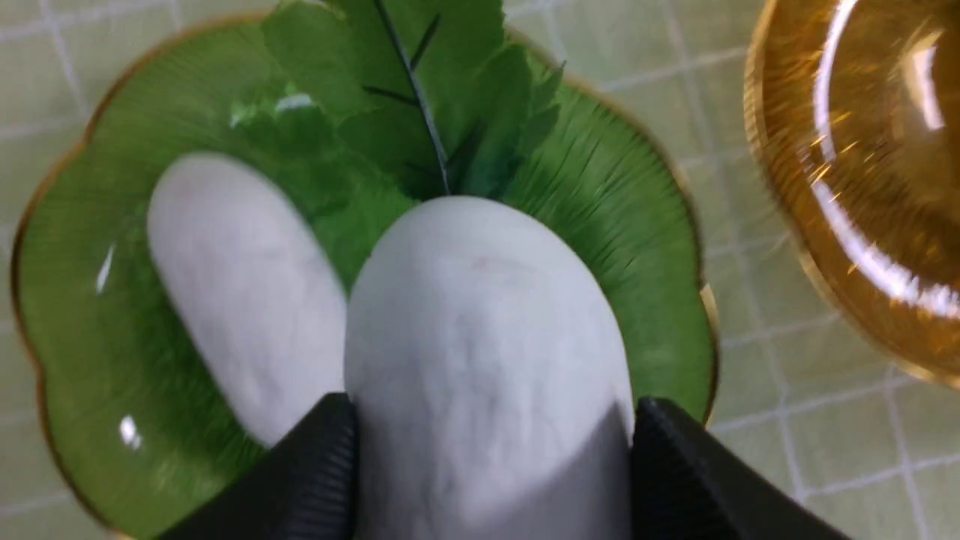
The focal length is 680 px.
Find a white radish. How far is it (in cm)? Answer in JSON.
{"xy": [248, 276], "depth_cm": 21.8}
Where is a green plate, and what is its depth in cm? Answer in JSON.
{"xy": [151, 445], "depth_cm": 26.1}
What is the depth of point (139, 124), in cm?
22.6
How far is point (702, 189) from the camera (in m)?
0.272
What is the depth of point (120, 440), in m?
0.254
